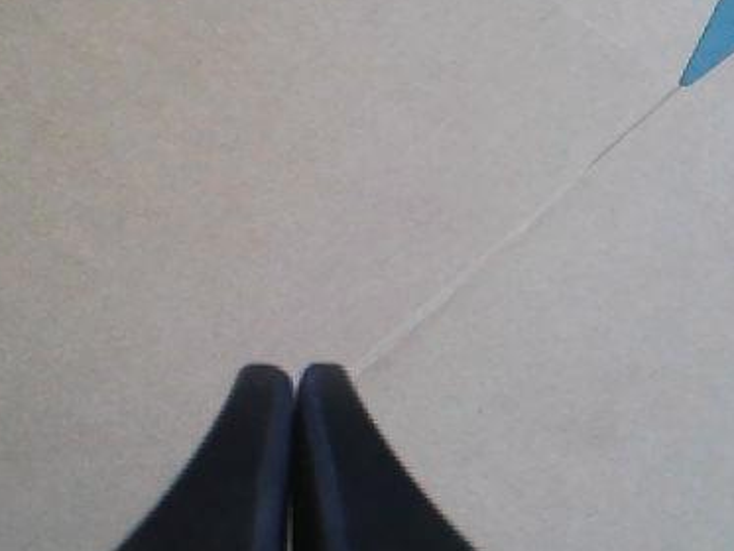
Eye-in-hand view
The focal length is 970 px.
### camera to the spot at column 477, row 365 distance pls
0.250 metres

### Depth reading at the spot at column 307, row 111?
0.284 metres

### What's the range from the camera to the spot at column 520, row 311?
0.258 metres

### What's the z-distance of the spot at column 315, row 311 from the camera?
0.253 metres

